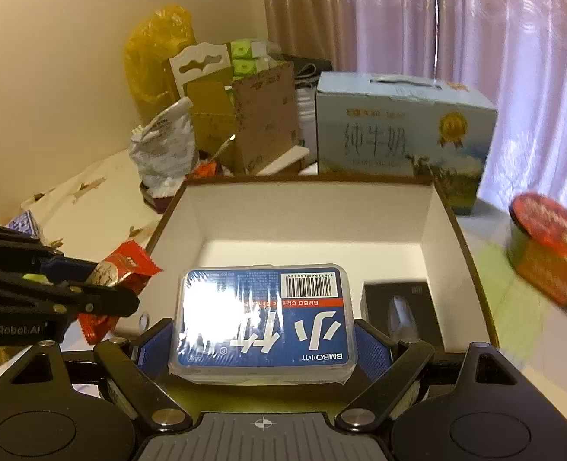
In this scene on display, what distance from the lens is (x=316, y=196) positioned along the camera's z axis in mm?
428

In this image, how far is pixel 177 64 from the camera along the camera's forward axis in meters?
1.234

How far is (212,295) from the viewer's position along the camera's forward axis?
132mm

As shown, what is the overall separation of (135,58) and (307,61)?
0.848 metres

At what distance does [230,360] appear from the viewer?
11.6 cm

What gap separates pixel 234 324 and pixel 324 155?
398 mm

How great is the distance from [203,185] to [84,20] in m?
1.378

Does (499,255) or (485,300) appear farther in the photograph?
(499,255)

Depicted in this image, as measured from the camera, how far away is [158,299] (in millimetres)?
351

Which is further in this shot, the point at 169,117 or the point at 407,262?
the point at 169,117

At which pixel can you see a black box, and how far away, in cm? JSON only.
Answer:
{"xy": [402, 315], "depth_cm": 32.2}

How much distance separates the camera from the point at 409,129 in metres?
0.426

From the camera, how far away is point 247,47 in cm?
123.4

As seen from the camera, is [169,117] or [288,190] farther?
[169,117]

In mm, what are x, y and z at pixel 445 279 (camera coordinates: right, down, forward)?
(193, 56, 347)

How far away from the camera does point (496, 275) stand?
40.3 centimetres

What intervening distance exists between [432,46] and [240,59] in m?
0.833

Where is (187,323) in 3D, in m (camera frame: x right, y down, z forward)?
(-0.039, 0.038, 0.124)

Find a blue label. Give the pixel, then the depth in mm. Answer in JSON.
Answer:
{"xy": [264, 321], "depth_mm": 126}
